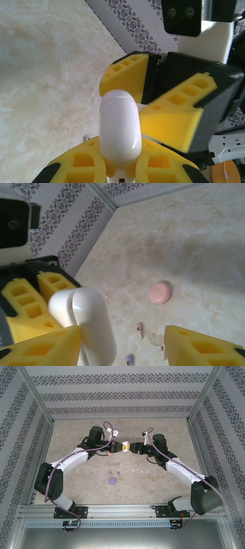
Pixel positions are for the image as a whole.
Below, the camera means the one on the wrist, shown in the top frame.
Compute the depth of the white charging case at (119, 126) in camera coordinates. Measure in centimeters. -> 6.8 cm
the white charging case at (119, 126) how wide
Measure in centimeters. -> 1.9 cm
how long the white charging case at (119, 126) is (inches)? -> 1.5 in
